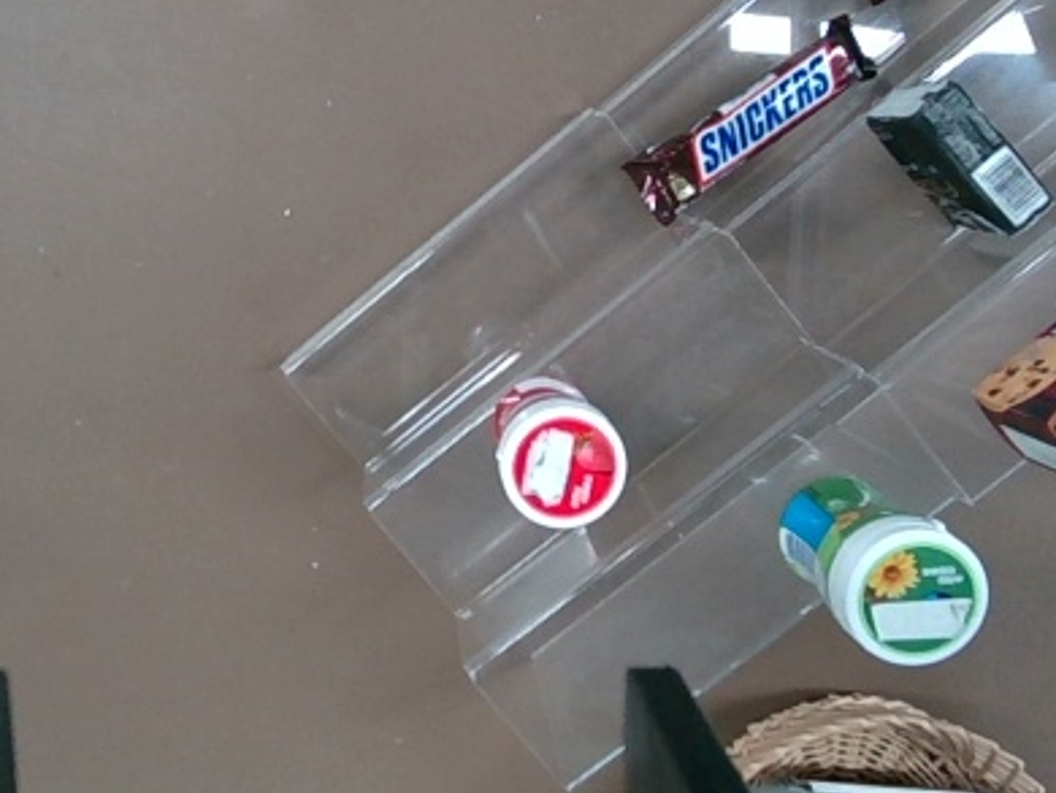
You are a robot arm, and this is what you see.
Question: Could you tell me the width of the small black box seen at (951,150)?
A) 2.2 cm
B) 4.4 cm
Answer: B

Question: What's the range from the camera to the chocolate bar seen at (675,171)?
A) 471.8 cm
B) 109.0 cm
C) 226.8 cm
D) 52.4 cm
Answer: D

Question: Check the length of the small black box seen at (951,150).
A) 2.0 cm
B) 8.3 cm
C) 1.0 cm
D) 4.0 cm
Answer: B

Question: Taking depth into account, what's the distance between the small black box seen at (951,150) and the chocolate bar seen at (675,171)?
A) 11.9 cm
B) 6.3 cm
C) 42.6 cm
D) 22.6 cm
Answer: A

